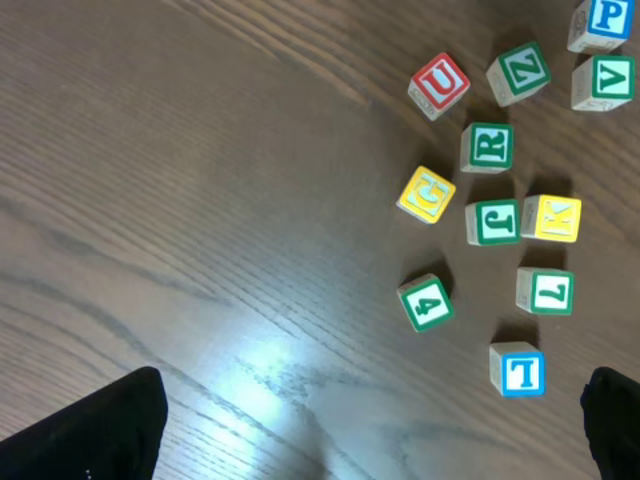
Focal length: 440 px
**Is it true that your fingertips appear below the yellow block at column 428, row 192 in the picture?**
yes

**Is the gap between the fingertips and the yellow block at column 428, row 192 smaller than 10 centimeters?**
no

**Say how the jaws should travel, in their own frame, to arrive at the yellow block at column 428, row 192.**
right: 4.0 centimeters, down: 2.9 centimeters and forward: 21.2 centimeters

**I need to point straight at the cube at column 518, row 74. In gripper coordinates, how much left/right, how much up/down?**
right: 10.1 centimeters and up: 4.4 centimeters

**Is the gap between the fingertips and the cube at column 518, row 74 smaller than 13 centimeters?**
no

